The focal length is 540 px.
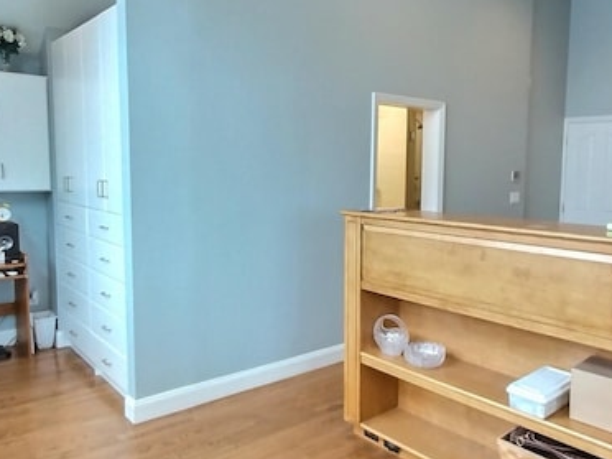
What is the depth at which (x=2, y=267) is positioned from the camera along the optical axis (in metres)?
4.30

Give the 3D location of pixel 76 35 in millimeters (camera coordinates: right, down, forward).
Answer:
(-1556, -1340, 3910)

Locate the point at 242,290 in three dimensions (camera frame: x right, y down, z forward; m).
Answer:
(-0.40, 0.40, 3.65)

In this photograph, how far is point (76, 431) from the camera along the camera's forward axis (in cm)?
320

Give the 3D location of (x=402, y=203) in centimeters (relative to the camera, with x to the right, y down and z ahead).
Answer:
(114, -31, 618)

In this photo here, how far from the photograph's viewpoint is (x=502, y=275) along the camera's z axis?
84.5 inches

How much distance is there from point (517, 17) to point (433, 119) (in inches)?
60.8

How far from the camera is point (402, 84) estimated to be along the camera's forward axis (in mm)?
4304

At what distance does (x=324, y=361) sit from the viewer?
13.4 ft

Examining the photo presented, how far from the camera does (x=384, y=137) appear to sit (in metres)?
6.29

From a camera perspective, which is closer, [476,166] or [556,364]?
[556,364]

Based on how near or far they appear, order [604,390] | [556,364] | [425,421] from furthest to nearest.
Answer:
1. [425,421]
2. [556,364]
3. [604,390]

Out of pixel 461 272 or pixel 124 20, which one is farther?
pixel 124 20

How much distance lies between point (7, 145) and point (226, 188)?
2.06 m

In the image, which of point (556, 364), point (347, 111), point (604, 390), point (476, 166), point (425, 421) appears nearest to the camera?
point (604, 390)

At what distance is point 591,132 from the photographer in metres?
5.74

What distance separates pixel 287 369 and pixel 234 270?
0.84 m

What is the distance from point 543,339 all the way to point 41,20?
4.41m

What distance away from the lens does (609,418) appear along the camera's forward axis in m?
1.90

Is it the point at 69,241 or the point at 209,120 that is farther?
the point at 69,241

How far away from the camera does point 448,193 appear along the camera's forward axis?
4788 millimetres

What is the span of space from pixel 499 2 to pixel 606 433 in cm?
427

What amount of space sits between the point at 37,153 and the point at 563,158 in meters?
5.37
